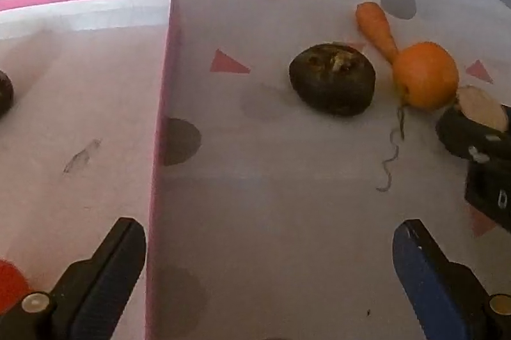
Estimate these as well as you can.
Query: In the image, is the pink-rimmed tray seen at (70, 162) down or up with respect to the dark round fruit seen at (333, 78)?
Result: Down
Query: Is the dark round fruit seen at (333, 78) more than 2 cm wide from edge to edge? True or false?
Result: True
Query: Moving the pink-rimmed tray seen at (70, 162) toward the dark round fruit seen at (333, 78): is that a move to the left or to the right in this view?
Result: Right
